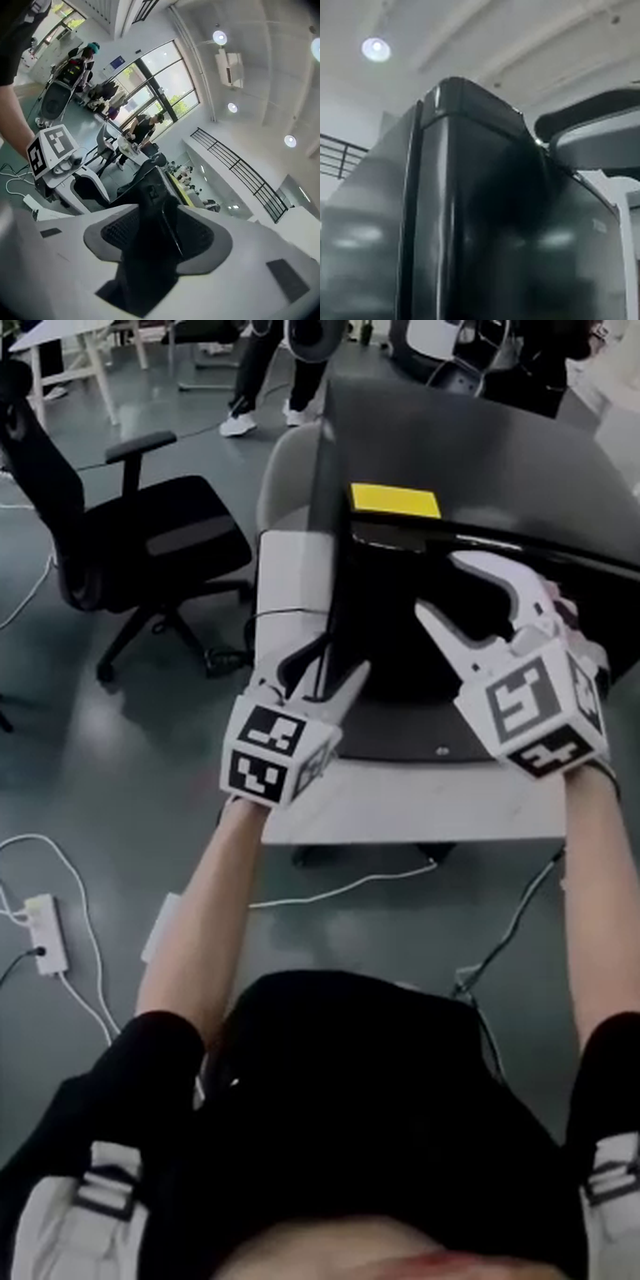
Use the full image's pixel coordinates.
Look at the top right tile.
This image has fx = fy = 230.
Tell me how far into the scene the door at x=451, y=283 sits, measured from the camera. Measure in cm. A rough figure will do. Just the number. 9
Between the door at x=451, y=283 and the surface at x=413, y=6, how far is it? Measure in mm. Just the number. 5939
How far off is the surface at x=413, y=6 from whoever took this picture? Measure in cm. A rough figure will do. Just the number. 475
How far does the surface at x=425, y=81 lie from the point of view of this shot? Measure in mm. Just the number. 6511
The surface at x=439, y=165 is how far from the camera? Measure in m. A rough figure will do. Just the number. 0.11
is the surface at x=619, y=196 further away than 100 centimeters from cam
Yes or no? yes
